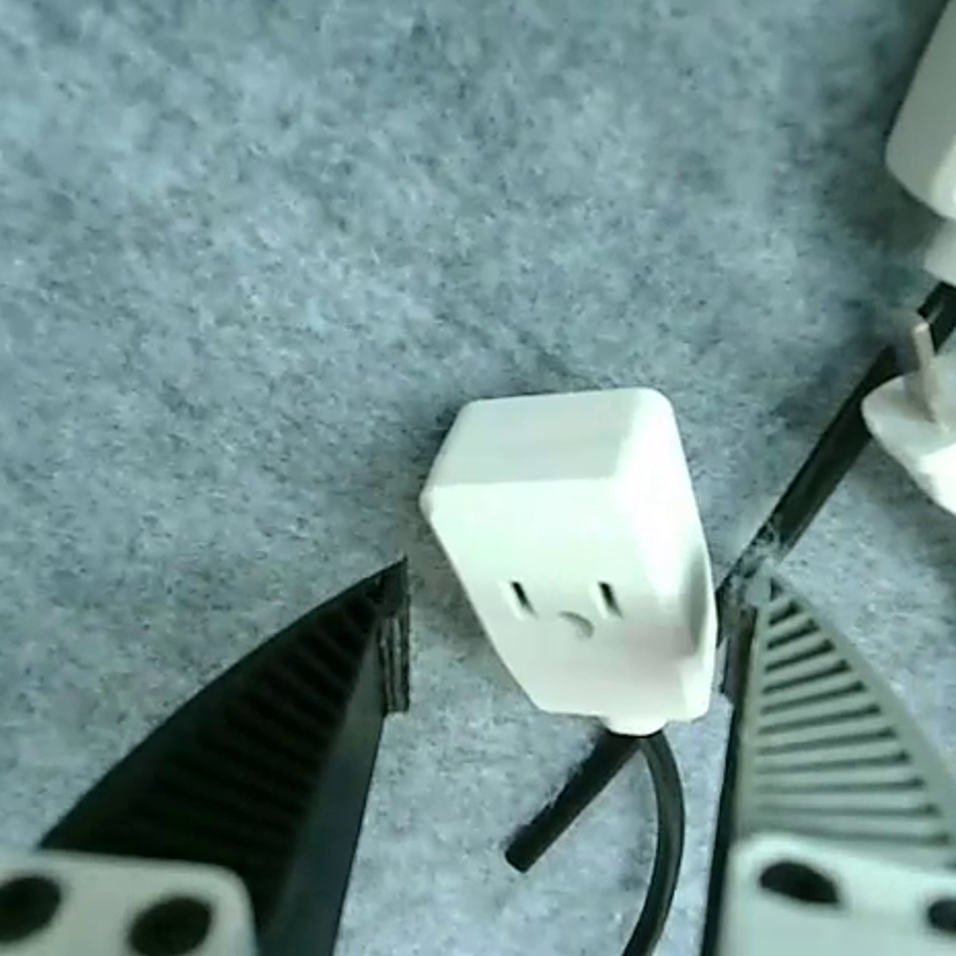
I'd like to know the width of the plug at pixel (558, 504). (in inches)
Close to 1.3 in.
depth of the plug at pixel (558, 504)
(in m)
The depth is 0.108 m.
